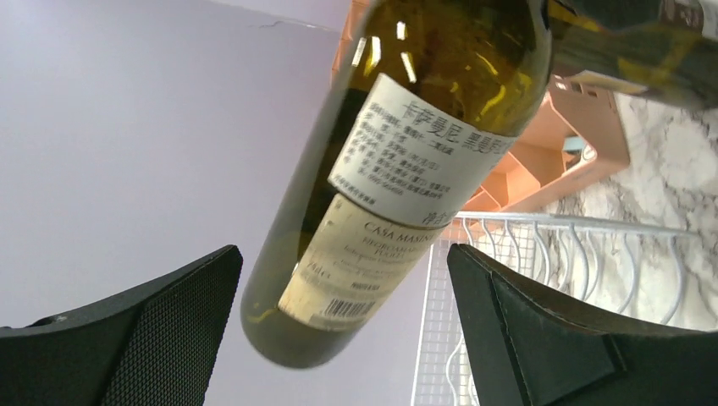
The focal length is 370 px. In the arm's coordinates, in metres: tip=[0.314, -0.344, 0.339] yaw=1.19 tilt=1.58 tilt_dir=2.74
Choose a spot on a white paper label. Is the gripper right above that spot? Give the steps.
White paper label: pixel (417, 161)
Going straight down, the gripper lands at: (344, 253)
Offset right in the image ≈ 0.047 m
Offset up in the image ≈ 0.009 m
Image right, in the arm's axes = (cos(yaw), sin(yaw)) = (cos(1.19), sin(1.19)) = (0.372, 0.928)
Image up, in the arm's axes = (-sin(yaw), cos(yaw)) = (-0.928, 0.372)
Move = offset right × image right + offset up × image up = 0.047 × (0.372, 0.928) + 0.009 × (-0.928, 0.372) = (0.009, 0.047) m
Target = tip + move = (0.314, -0.344) + (0.009, 0.047) = (0.323, -0.297) m
Distance to move = √(0.009² + 0.047²) = 0.048 m
Lined up (within 0.02 m)? 0.048 ≥ 0.02, so no
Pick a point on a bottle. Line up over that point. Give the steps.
Bottle: pixel (434, 97)
Going straight down, the gripper lands at: (344, 253)
Offset right in the image ≈ 0.067 m
Offset up in the image ≈ 0.016 m
Image right, in the arm's axes = (cos(yaw), sin(yaw)) = (cos(1.19), sin(1.19)) = (0.372, 0.928)
Image up, in the arm's axes = (-sin(yaw), cos(yaw)) = (-0.928, 0.372)
Move = offset right × image right + offset up × image up = 0.067 × (0.372, 0.928) + 0.016 × (-0.928, 0.372) = (0.010, 0.068) m
Target = tip + move = (0.314, -0.344) + (0.010, 0.068) = (0.324, -0.276) m
Distance to move = √(0.010² + 0.068²) = 0.069 m
Lined up before the move (within 0.02 m)? 0.069 ≥ 0.02, so no
